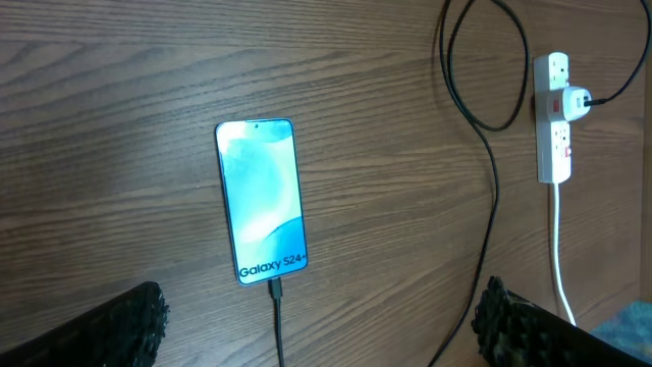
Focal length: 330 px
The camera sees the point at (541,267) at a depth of 58cm.
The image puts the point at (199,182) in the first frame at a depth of 30cm.
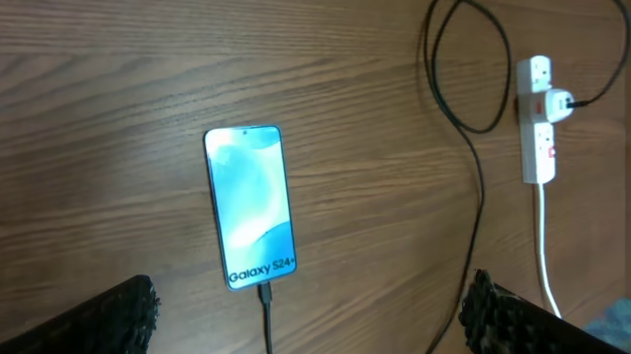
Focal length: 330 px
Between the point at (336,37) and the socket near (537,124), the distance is 38cm.
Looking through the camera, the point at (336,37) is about 37cm away.
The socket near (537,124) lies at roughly 52cm from the camera.
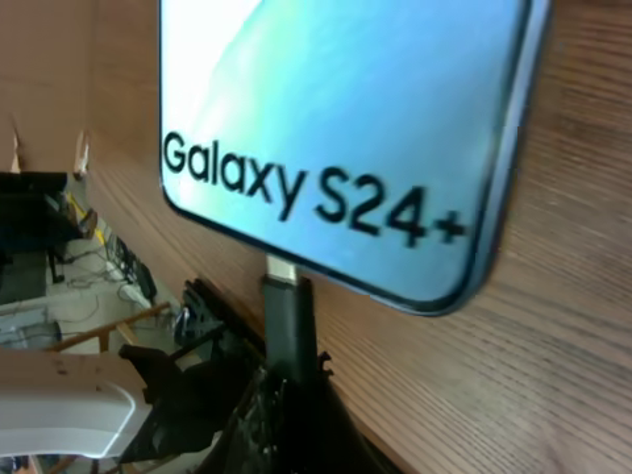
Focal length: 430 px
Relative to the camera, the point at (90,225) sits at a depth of 292cm.
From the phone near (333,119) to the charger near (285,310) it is 4cm.
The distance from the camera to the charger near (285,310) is 9cm.
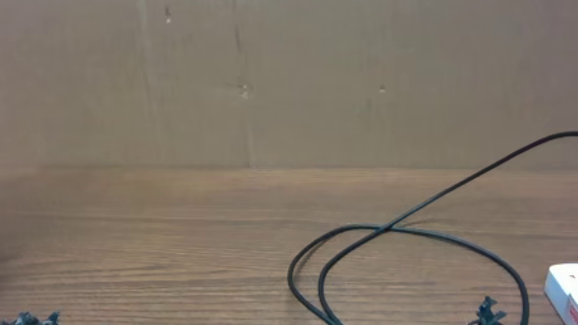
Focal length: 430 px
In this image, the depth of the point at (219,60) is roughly 61cm.
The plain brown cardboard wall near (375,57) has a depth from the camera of 58cm.
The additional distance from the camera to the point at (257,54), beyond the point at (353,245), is 15cm.
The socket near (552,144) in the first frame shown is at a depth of 52cm.
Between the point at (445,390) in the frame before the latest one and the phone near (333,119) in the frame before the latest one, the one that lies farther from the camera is the point at (445,390) in the frame before the latest one.
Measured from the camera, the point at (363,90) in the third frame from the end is 39cm away.
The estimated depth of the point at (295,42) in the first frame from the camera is 34cm.
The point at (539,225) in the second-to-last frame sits 27cm from the camera.
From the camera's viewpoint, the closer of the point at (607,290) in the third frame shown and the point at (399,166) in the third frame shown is the point at (399,166) in the third frame shown.
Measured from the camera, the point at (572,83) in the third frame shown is 25cm away.
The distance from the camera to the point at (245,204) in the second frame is 32cm.
